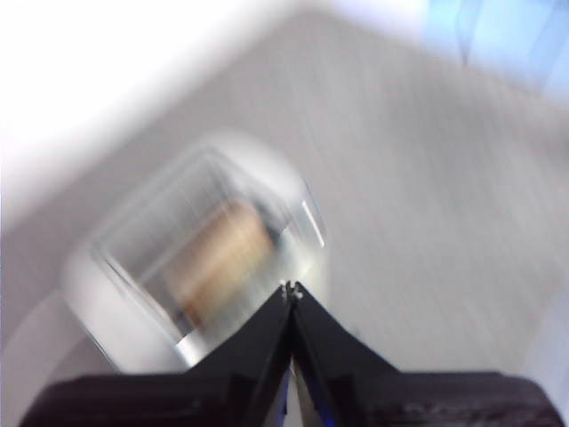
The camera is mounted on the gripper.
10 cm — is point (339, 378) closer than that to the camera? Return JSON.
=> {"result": true}
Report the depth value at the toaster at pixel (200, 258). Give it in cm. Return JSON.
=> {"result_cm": 39.4}
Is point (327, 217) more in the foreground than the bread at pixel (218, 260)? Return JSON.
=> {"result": false}
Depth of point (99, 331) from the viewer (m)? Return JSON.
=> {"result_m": 0.363}
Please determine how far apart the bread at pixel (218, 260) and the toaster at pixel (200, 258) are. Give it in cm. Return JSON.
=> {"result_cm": 1.9}
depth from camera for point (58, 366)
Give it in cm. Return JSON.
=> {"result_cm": 52.8}
